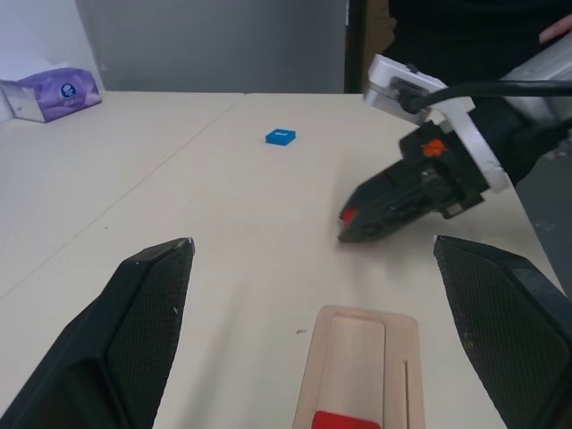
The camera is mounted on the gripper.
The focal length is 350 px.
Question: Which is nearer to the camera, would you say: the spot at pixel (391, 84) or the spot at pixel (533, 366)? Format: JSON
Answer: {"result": "spot at pixel (533, 366)"}

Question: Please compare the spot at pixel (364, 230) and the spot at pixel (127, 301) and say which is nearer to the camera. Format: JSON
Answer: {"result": "spot at pixel (127, 301)"}

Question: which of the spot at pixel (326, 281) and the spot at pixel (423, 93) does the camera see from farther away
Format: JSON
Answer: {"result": "spot at pixel (326, 281)"}

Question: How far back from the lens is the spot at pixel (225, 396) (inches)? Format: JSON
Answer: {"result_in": 7.7}

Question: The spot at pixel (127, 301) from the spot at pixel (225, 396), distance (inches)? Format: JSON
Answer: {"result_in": 6.1}

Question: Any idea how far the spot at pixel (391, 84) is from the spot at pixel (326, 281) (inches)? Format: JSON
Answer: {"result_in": 5.6}

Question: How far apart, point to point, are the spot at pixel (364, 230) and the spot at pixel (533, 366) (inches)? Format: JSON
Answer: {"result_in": 8.4}

